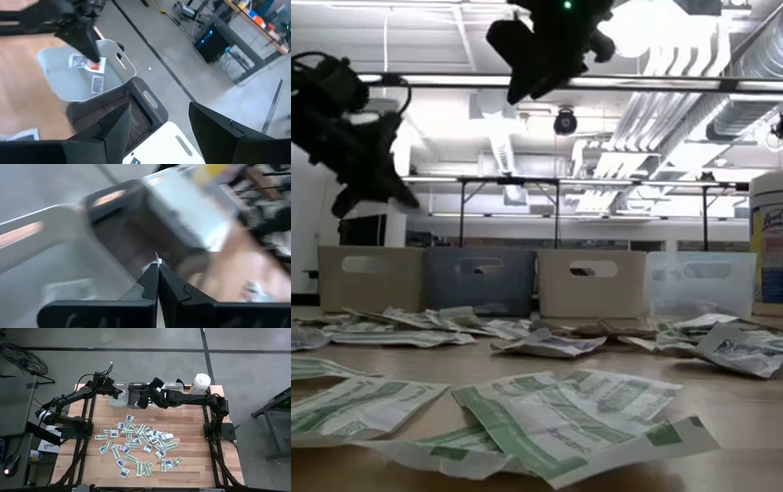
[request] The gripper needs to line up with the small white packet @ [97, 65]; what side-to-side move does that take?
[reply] Left by 10.9 cm.
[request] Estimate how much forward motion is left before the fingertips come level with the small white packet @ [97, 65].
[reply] Approx. 17.8 cm.
